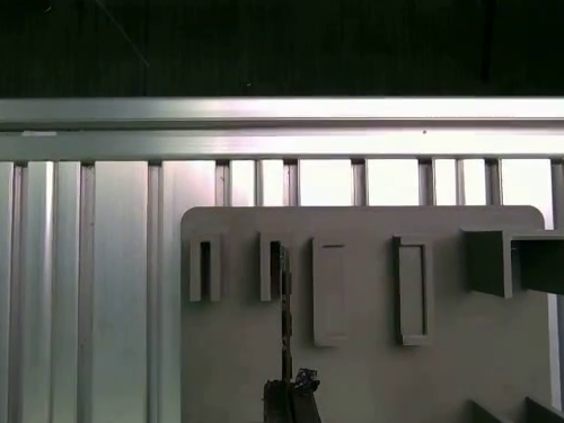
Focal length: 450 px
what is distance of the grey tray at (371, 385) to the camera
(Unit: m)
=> 0.251 metres
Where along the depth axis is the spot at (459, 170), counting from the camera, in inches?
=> 10.5 inches
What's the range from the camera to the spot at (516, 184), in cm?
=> 26.7 centimetres
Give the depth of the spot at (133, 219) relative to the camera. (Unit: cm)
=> 25.2 centimetres
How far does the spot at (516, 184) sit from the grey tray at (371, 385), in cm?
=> 14.3 centimetres
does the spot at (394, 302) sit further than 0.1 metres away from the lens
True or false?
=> true
